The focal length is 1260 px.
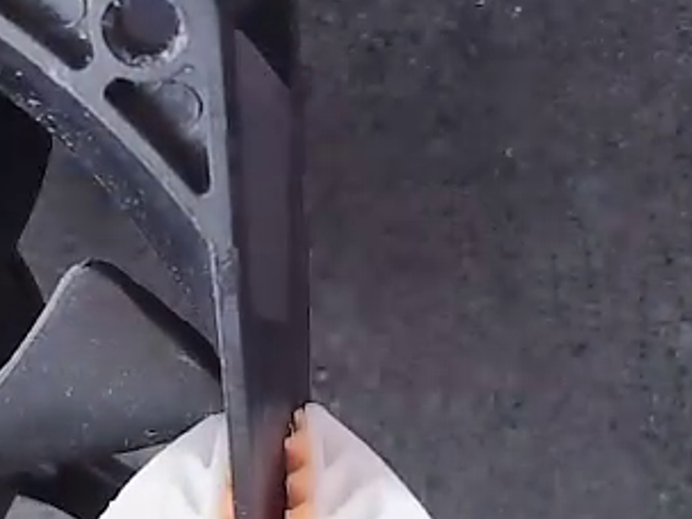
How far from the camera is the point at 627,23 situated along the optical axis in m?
0.148

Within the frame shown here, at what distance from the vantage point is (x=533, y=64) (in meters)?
0.152

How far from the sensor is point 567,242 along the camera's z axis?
16.3cm

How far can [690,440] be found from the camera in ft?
0.575

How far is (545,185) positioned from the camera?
0.160 m

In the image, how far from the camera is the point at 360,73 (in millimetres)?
155

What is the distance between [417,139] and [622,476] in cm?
6.1

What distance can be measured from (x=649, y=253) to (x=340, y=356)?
4.5 cm

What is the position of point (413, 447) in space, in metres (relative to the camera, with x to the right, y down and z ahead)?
(0.010, 0.027, 0.180)

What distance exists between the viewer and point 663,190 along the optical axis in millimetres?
158

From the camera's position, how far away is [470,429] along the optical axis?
0.583 feet

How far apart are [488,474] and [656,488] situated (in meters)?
0.026

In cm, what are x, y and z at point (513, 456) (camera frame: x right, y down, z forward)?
(2.4, 2.9, 17.9)

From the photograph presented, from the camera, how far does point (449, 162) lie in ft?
0.523

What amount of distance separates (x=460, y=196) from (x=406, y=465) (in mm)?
43

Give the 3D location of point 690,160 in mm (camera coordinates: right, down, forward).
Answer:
(45, -13, 156)

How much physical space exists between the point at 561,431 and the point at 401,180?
45 mm
